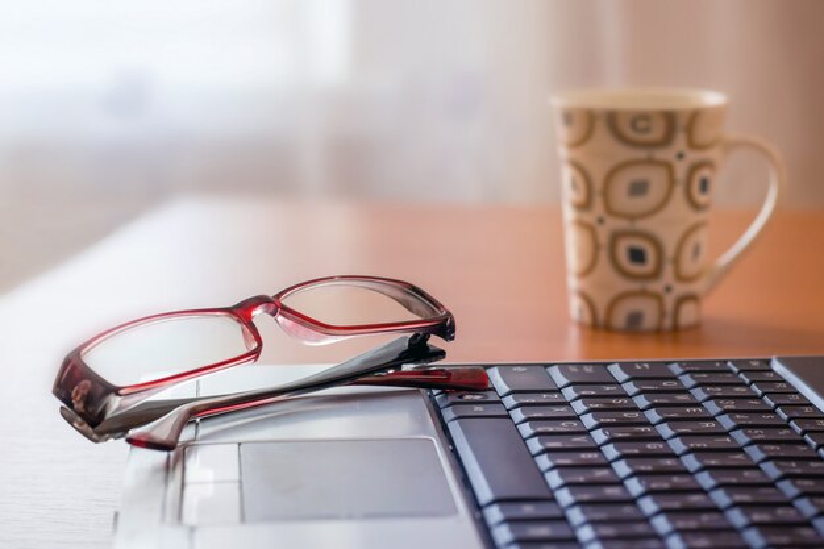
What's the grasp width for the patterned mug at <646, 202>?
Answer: 8.8 centimetres.
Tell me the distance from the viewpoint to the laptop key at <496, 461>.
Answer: 57.7 centimetres.
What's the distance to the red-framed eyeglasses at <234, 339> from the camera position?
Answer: 65.9 centimetres.
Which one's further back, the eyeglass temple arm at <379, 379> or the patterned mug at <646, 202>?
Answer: The patterned mug.
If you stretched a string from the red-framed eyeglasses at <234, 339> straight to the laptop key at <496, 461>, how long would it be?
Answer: 12.3 centimetres.
